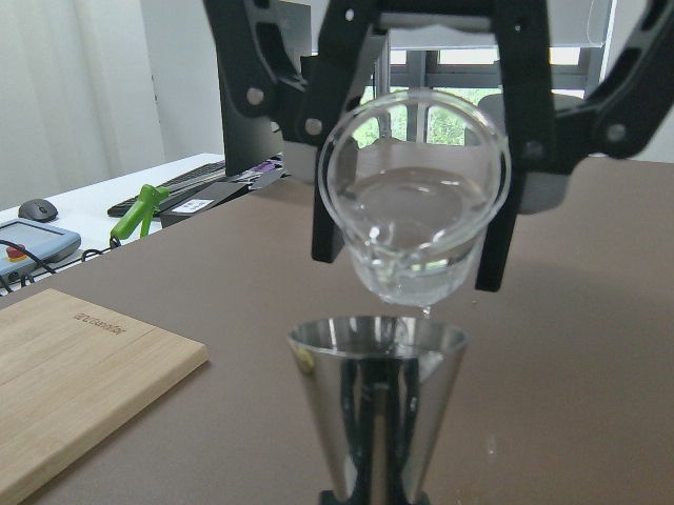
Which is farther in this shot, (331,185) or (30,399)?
(30,399)

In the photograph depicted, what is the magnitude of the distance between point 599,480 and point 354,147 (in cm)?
30.8

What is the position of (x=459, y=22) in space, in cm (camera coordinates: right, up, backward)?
(3.1, 6.0, -12.5)

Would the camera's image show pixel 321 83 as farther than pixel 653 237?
No

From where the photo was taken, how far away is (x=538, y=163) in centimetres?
12.1

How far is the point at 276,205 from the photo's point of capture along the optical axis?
86.5 centimetres

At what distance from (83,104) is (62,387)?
237.6 cm

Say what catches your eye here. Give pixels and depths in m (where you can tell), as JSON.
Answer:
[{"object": "small clear glass", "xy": [413, 210]}, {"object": "grey metal jigger", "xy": [377, 400], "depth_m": 0.108}]

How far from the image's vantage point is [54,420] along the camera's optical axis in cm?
35.9

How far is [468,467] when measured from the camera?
1.087 ft

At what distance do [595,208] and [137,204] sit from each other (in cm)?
81.5

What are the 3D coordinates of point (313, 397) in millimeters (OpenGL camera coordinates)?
(-6, -34, -118)

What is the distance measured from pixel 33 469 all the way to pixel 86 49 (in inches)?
95.91

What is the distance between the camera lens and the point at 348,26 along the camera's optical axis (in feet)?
0.400

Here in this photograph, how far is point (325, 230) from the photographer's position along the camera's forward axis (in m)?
0.154

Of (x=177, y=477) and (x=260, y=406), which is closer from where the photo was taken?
(x=177, y=477)

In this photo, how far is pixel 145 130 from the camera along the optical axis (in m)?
2.321

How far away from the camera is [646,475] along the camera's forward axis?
32.1 cm
